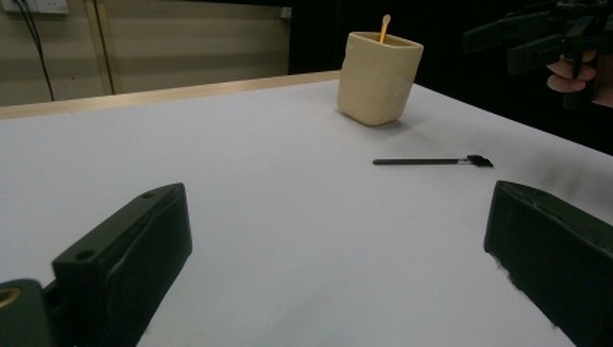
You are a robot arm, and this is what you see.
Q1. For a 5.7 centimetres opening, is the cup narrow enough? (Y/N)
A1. N.

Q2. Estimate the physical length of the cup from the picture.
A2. 13.9 centimetres.

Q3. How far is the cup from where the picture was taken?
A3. 39.0 centimetres.

